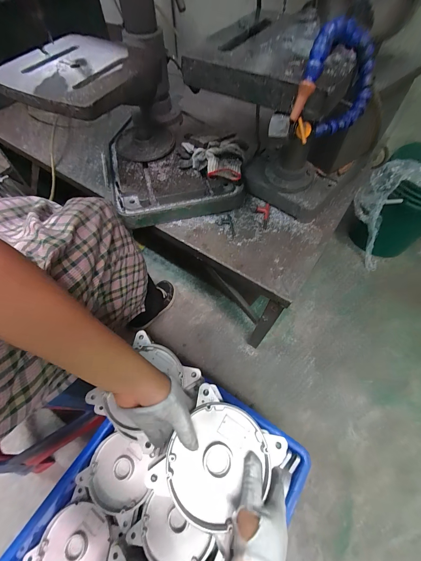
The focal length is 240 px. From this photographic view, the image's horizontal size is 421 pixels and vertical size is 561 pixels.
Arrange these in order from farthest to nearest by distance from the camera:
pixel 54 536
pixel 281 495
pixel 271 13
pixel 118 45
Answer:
pixel 118 45, pixel 54 536, pixel 271 13, pixel 281 495

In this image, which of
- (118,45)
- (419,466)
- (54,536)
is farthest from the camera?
(419,466)

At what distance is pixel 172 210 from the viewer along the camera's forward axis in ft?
1.96

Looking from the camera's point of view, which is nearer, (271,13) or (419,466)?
(271,13)

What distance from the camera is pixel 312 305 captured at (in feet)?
3.35

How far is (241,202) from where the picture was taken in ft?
2.11

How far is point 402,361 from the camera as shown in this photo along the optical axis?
35.09 inches

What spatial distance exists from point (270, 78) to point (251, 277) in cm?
34.1

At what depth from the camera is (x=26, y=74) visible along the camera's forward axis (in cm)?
47.2

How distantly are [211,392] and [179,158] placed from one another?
575 millimetres

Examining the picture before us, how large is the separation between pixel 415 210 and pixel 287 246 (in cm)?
66.6

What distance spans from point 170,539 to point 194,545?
1.83 inches

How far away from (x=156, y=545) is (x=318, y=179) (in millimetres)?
868

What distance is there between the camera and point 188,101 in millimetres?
962

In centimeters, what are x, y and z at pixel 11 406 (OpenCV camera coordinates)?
(-24.9, 15.8, 30.5)

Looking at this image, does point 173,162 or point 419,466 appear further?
point 419,466

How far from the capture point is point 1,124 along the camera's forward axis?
2.881ft

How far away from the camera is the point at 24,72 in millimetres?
478

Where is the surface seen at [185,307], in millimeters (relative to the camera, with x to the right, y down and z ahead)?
(-105, 113, 1003)

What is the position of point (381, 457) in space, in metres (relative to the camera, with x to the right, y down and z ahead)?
(0.536, 0.553, 0.762)

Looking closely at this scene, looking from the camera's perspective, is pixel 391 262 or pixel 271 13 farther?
pixel 391 262

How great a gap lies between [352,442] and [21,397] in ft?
3.03

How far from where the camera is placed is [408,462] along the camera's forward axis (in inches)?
29.58
